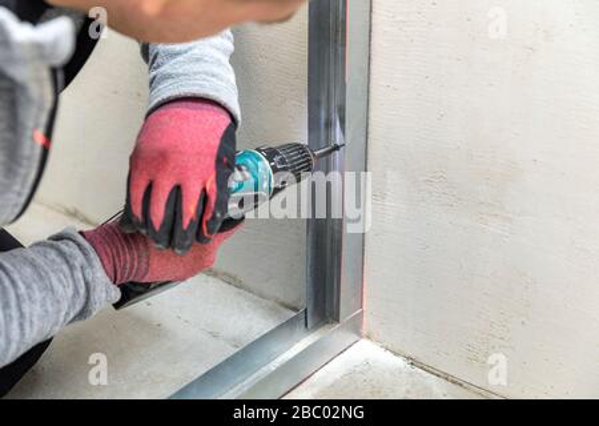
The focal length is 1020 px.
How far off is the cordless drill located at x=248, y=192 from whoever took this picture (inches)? around 45.0 in
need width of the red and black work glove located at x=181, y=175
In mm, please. around 106 mm
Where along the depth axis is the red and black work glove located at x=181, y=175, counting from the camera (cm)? around 106.5 cm
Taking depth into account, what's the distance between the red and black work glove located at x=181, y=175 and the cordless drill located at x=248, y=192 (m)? around 0.104 m
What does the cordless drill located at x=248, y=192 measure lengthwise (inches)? around 12.5 in
